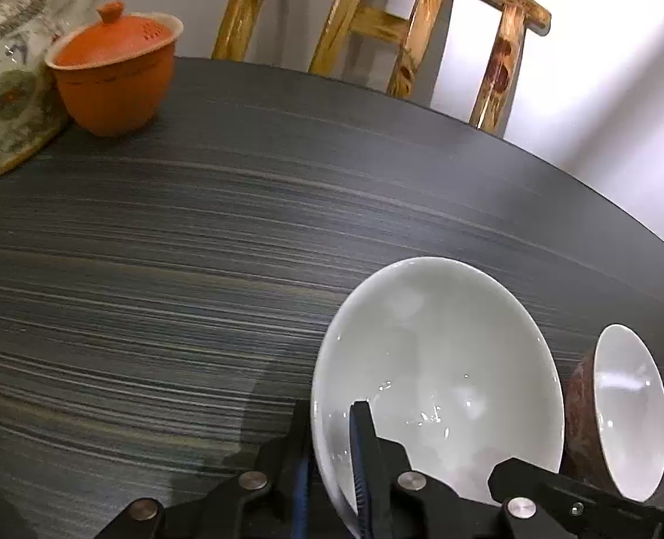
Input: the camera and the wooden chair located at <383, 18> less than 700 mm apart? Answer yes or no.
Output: yes
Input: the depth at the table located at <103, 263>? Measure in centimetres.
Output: That's 15.2 cm.
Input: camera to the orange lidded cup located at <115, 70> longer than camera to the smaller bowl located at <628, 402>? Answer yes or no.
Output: no
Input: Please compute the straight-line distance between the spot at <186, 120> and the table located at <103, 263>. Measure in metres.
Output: I'd say 0.120 m.
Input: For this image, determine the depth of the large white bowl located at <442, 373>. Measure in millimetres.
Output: It's roughly 149 mm from the lens.
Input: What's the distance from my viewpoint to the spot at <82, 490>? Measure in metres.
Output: Roughly 0.098 m.
